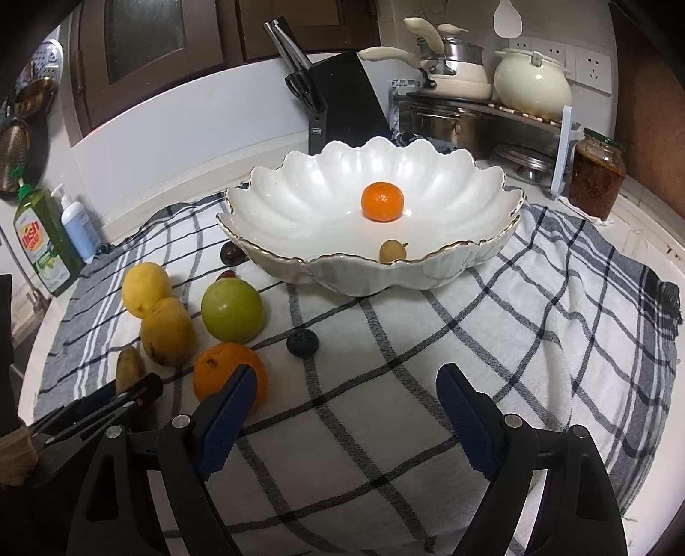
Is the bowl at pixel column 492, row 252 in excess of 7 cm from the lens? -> Yes.
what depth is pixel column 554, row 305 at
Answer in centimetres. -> 17.6 cm.
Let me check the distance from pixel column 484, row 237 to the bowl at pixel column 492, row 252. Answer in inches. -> 1.9 in.
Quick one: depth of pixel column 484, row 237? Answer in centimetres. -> 20.8 cm.
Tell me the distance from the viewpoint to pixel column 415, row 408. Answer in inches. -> 5.5 in.
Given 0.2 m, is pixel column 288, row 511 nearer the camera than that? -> Yes.
